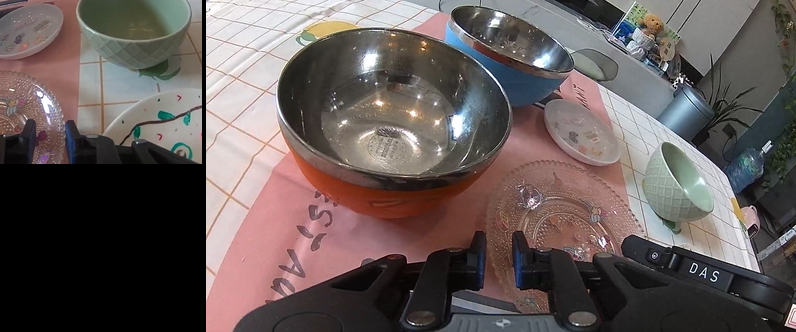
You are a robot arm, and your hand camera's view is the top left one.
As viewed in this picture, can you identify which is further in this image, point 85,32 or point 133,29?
point 133,29

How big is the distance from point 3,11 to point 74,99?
19.7cm

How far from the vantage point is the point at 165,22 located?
0.671 feet

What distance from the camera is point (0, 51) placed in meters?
0.225

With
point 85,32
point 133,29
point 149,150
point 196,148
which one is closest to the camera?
point 149,150

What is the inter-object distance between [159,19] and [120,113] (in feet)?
0.333

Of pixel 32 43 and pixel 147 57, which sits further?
pixel 32 43

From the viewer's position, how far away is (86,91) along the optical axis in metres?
0.191

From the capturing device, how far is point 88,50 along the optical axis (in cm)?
22.3

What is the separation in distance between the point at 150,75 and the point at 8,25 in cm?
18.1

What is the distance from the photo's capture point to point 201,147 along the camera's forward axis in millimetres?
143

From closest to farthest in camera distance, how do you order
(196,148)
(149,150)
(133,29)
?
1. (149,150)
2. (196,148)
3. (133,29)

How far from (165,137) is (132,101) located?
0.042 meters

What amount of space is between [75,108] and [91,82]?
0.094ft

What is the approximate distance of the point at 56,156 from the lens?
0.137 metres

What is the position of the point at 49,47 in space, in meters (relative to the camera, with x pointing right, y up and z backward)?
(-0.054, 0.037, -0.231)

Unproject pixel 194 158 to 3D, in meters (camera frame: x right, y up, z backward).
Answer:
(0.066, -0.052, -0.139)

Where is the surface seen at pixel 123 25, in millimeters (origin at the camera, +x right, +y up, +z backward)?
(23, 55, -218)

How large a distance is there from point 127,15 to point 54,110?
11.9 centimetres

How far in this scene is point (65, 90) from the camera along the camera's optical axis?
19.3cm

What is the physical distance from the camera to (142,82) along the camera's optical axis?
192 mm

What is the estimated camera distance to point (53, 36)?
21.6 cm

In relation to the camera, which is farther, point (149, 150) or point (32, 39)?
point (32, 39)
